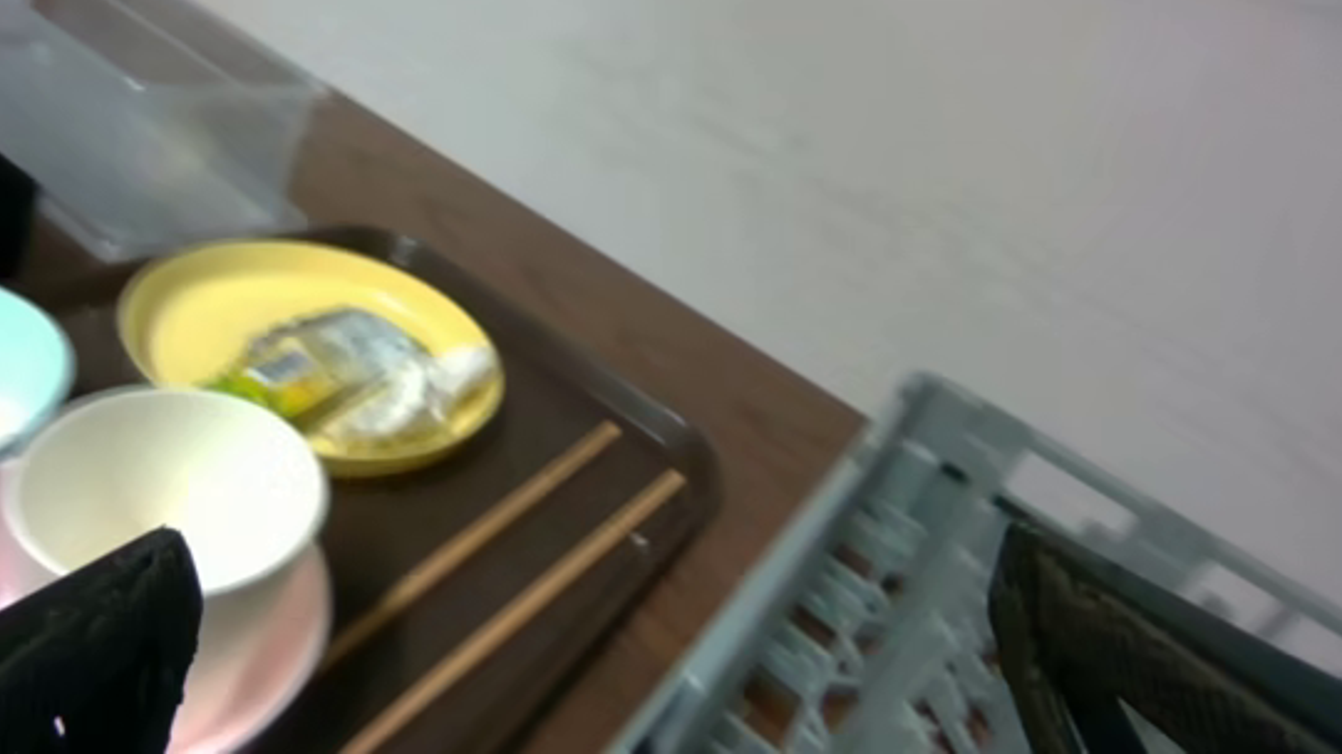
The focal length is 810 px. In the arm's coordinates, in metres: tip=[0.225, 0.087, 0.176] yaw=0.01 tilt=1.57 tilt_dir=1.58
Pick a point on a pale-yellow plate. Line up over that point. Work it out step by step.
Pale-yellow plate: pixel (207, 296)
Spot straight below the gripper: below the image
Error right in the image ≈ -0.152 m
Error up in the image ≈ 0.315 m
Image right, in the arm's axes = (cos(yaw), sin(yaw)) = (cos(0.01), sin(0.01)) = (1.000, 0.010)
Image up, in the arm's axes = (-sin(yaw), cos(yaw)) = (-0.010, 1.000)
Move = error right · image right + error up · image up = -0.152 · (1.000, 0.010) + 0.315 · (-0.010, 1.000) = (-0.155, 0.313) m
Goal = tip + move = (0.225, 0.087) + (-0.155, 0.313) = (0.070, 0.400) m
Distance to move = √((-0.155)² + 0.313²) = 0.349 m
Already lined up (within 0.02 m)? 0.349 ≥ 0.02, so no
